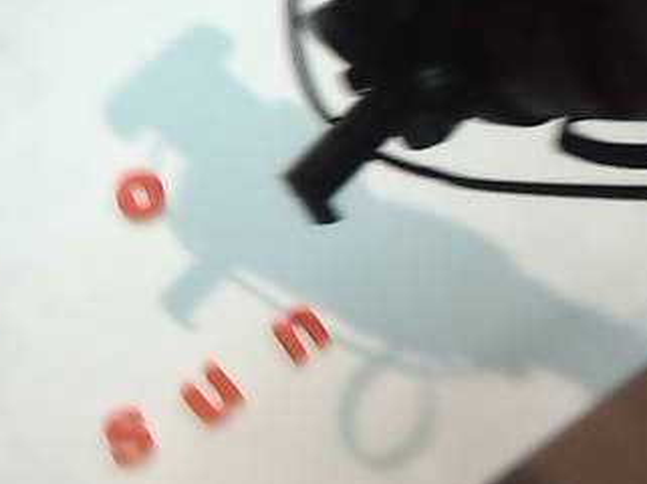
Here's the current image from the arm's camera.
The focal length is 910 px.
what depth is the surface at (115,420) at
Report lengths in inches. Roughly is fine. 17 in.
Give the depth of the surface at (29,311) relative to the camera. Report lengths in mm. 431 mm.
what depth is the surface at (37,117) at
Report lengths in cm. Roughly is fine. 47 cm.
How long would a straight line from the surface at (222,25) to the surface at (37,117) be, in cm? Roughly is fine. 12 cm.
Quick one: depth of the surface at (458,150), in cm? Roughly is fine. 52 cm.
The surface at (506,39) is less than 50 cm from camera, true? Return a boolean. True
